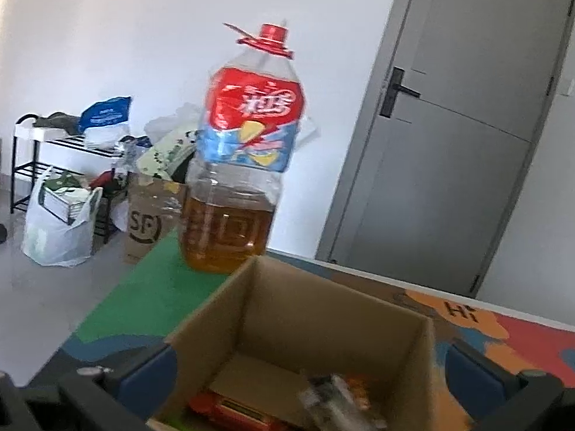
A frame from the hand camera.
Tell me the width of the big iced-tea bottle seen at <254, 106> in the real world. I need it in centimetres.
10.3
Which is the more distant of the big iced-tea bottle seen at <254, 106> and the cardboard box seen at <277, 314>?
big iced-tea bottle
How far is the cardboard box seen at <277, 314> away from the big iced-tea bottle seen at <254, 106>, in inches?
8.7
